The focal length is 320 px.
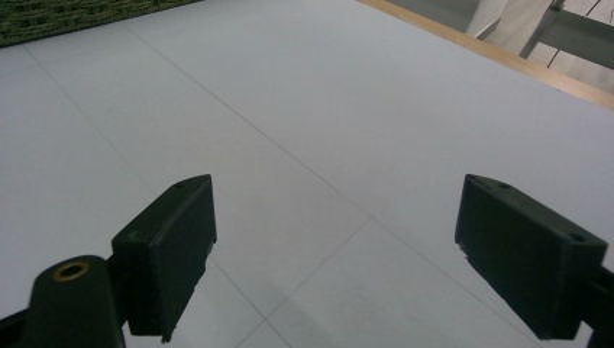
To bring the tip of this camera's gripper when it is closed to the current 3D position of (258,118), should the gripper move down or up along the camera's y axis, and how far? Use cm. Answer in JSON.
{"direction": "up", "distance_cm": 5.3}

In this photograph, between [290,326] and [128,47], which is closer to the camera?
[290,326]

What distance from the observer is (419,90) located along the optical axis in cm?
31.9

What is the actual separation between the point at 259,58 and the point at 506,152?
24.9cm

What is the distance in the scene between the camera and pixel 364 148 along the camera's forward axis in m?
0.255

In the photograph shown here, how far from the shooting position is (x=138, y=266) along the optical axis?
6.3 centimetres

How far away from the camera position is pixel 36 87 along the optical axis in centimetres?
26.2

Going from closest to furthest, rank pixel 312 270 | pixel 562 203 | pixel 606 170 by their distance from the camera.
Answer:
1. pixel 312 270
2. pixel 562 203
3. pixel 606 170

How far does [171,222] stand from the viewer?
0.069m

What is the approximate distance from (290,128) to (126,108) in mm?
135

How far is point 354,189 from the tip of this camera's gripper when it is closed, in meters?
0.117

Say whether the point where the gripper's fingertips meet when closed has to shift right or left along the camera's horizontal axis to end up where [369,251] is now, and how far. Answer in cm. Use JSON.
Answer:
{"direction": "right", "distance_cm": 3.0}

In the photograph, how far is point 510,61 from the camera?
0.430 meters

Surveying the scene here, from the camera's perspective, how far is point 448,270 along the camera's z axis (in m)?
0.191

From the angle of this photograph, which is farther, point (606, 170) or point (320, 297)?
point (606, 170)

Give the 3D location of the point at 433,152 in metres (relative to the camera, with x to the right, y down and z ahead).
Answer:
(0.105, -0.017, 0.260)

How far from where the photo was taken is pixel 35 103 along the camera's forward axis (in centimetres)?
24.9

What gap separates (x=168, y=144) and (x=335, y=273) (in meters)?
0.154

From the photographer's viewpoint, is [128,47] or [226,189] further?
[128,47]

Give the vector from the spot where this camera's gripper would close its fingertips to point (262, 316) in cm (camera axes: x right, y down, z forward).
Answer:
(-3.1, 6.8, 5.1)

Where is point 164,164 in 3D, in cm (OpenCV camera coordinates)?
(-10.1, -0.6, 22.3)

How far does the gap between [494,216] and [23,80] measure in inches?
13.96

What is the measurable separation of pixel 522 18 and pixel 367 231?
2690 millimetres

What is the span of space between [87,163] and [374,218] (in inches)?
7.91

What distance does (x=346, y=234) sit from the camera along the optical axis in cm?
20.1

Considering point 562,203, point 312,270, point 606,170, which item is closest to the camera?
point 312,270

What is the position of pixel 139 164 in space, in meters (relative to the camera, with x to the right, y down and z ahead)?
(-0.117, -0.006, 0.221)
